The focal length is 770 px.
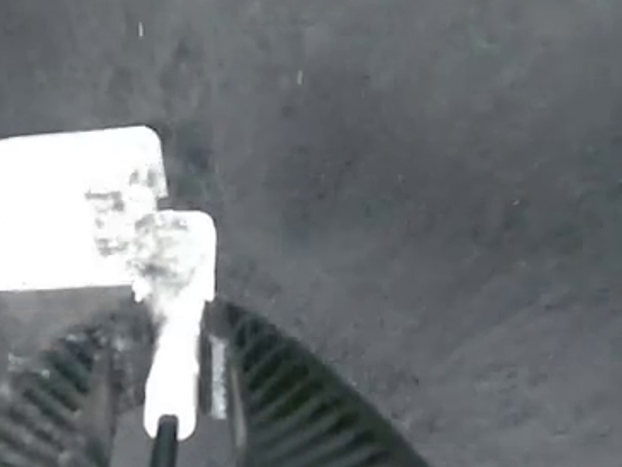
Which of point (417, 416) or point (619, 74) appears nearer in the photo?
point (619, 74)

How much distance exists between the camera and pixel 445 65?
0.545ft

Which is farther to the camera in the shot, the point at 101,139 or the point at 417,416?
the point at 417,416

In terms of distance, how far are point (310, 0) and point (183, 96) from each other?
0.033 m

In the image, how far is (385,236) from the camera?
0.597 ft

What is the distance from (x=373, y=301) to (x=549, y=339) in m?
0.043

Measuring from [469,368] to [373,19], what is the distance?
0.089 m

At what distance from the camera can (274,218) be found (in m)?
0.178

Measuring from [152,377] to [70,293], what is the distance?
6.7 cm

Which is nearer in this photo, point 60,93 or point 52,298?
point 60,93

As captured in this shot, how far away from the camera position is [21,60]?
0.159m

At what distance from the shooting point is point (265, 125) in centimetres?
16.9

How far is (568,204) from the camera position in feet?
0.595

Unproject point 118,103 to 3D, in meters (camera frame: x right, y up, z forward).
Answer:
(-0.042, 0.028, 0.165)

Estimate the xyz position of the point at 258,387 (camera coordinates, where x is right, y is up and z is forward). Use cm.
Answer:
(-0.8, -2.2, 11.3)

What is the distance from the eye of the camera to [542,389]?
0.202 m

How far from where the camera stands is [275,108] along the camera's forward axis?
0.167m
